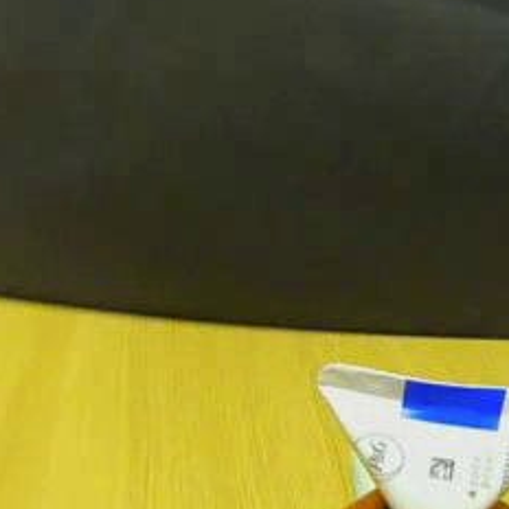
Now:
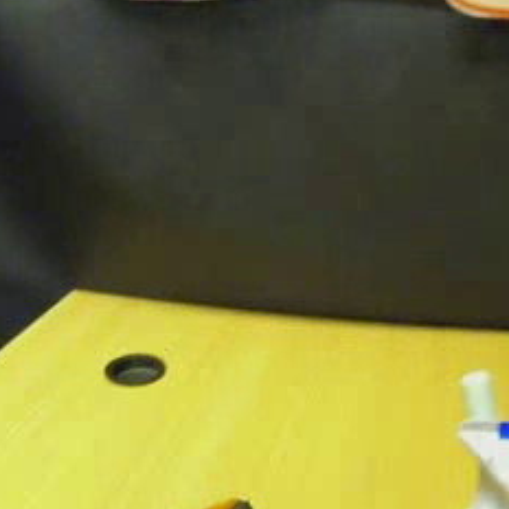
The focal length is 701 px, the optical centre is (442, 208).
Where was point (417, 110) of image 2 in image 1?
out of view
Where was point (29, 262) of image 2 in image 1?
out of view
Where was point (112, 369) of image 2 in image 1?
out of view
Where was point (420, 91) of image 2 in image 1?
out of view
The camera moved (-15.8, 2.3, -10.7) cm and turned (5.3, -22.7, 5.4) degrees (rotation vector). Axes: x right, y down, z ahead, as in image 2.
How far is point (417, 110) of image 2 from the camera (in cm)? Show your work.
Match in image 1: out of view, so can't triangulate
Depth by eye ≈ 57.7 cm
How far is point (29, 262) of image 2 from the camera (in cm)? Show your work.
Match in image 1: out of view, so can't triangulate
Depth by eye ≈ 60.5 cm
